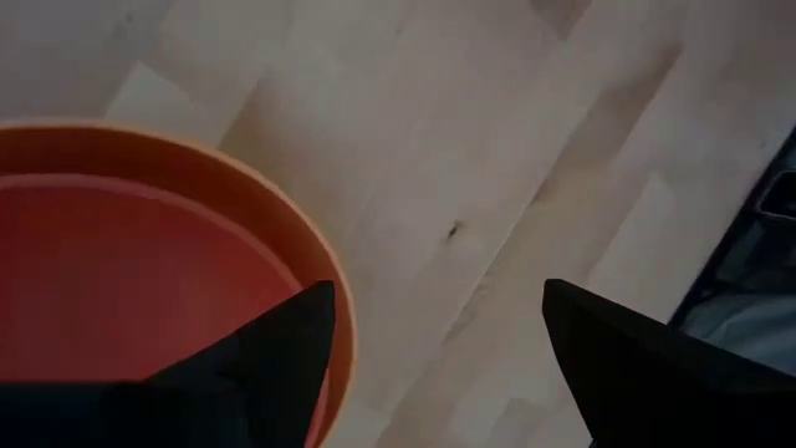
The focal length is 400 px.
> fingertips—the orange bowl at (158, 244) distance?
12.0 cm.
